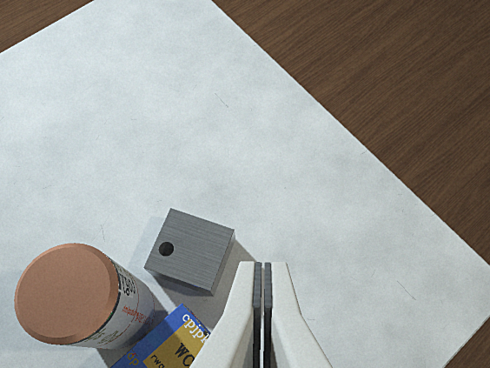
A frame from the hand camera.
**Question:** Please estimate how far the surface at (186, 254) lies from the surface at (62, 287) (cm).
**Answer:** about 11.8 centimetres

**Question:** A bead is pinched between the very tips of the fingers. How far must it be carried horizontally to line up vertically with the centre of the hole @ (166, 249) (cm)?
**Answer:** about 11.0 centimetres

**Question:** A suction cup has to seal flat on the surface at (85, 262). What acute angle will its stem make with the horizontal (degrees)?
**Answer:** about 90 degrees

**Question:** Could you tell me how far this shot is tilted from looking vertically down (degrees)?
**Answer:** about 23 degrees

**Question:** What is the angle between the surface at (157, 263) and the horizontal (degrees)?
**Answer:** about 0 degrees

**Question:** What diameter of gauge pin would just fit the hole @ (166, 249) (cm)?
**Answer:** about 1.3 centimetres

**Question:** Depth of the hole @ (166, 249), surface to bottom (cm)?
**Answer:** about 2.4 centimetres

